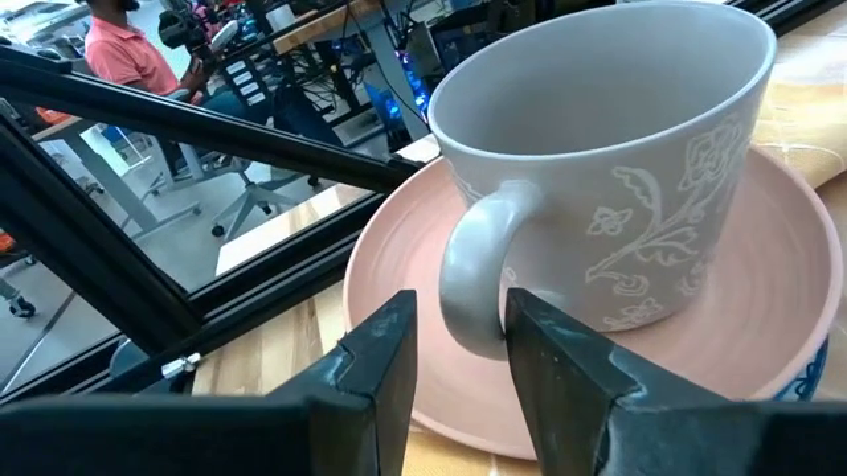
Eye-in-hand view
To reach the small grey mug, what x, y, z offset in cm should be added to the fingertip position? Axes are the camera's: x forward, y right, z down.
5.0, 5.3, -6.3
